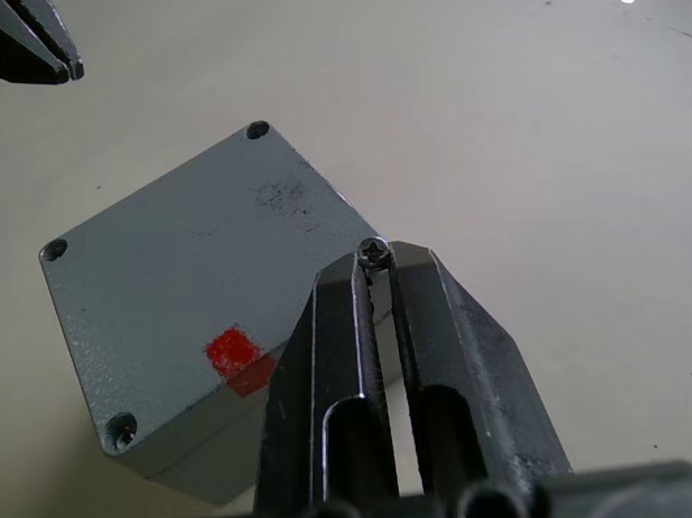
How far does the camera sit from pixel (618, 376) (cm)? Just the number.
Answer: 14.4
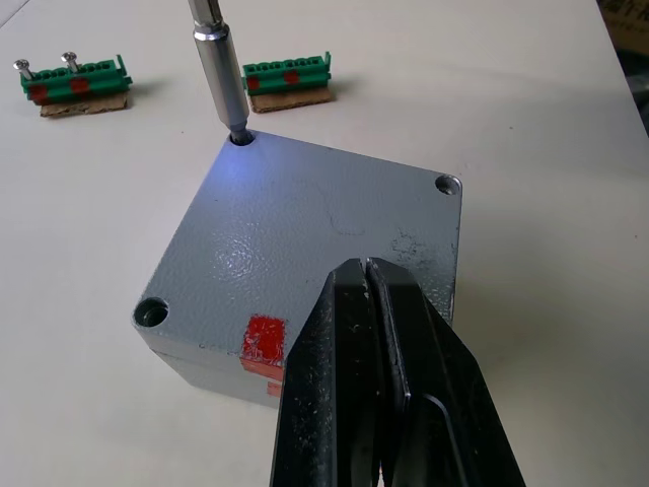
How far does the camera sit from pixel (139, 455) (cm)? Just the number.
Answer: 13.0
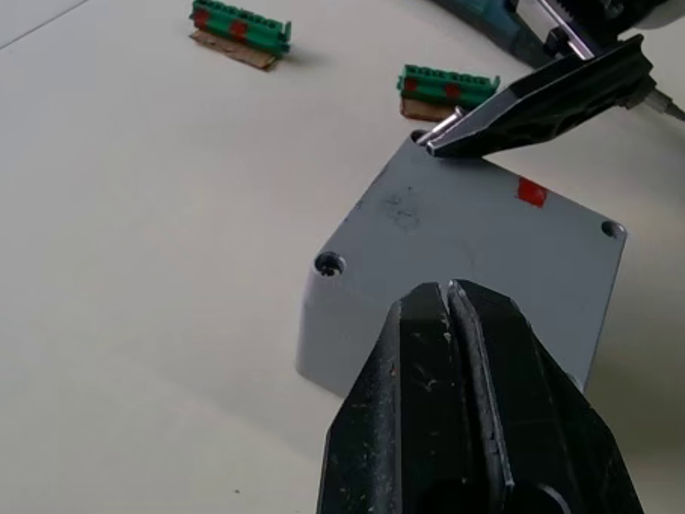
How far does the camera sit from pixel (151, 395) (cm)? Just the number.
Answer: 18.8
